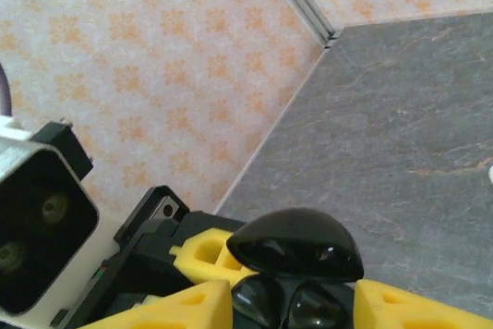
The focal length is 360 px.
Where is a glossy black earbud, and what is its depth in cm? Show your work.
Location: (257, 298)
Edges: (238, 282), (280, 313)
Apparent size = √((280 − 238)² + (313 − 282)²) = 52 px
Physical size ≈ 1.5 cm
Depth = focal length × physical size ÷ apparent size = 360 × 1.5 ÷ 52 = 10.4 cm
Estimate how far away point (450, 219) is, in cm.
44.0
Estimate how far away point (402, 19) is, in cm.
73.3
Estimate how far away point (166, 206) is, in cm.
17.9
